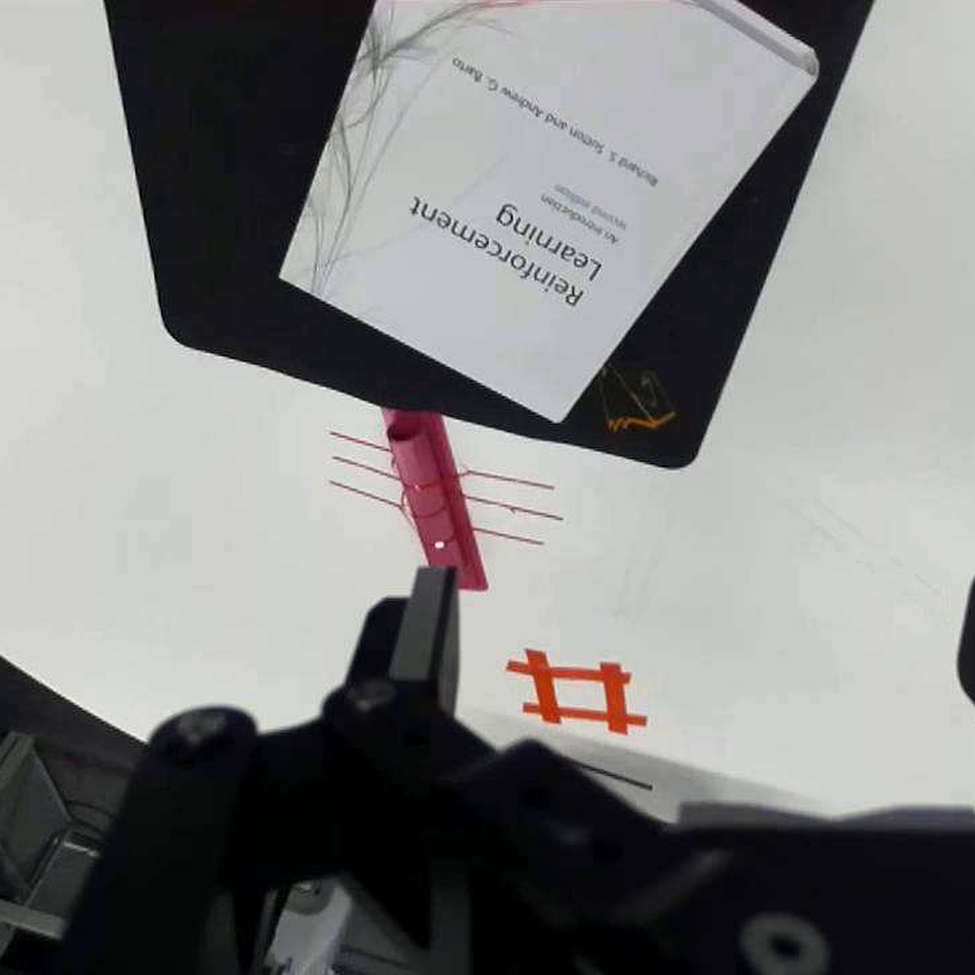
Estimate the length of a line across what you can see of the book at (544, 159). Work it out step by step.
True size: about 18.5 cm
Opposite edges: (354, 61), (694, 237)
Size in the image = sqrt((694 - 354)^2 + (237 - 61)^2) = 383 px
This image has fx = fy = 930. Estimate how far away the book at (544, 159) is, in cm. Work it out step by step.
Distance = focal length * true size / size in the image = 930 * 18.5 / 383 = 44.9 cm
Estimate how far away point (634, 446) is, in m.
0.628
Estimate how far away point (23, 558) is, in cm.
91.7
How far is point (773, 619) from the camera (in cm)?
72.7
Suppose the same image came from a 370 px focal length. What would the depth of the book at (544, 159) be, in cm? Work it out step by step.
Distance = focal length * true size / size in the image = 370 * 18.5 / 383 = 17.9 cm
